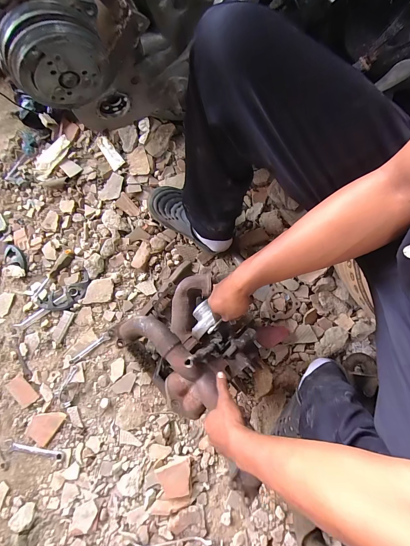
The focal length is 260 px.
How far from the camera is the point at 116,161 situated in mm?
786

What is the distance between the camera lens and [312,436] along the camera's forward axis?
0.485 meters

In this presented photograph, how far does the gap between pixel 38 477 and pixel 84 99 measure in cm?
86.0

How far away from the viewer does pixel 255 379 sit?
0.689 m

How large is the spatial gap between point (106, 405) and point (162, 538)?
1.070 feet

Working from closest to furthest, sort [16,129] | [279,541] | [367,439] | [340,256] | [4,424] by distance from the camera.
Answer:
1. [340,256]
2. [367,439]
3. [279,541]
4. [4,424]
5. [16,129]

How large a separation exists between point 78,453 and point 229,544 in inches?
16.72

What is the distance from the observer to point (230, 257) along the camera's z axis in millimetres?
764

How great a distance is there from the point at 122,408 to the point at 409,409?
63.6cm

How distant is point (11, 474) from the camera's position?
698 millimetres

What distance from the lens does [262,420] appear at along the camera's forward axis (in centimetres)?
65.9

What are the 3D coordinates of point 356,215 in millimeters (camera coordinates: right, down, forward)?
(187, -72, 308)

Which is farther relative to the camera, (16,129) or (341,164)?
(16,129)

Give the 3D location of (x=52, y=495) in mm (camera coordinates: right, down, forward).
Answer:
(-368, 538, 686)

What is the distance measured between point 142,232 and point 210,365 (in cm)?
42.6

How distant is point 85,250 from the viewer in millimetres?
784

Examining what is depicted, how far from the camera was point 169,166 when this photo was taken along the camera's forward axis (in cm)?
78.9

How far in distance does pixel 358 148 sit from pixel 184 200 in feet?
1.259

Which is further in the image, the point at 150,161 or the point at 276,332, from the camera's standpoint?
the point at 150,161

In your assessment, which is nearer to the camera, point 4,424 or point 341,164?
point 341,164

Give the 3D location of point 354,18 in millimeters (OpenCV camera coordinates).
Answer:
(310, -529, 489)

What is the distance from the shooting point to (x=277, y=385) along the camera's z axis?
692 mm

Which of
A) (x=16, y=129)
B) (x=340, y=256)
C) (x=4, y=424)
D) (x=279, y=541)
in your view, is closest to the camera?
(x=340, y=256)
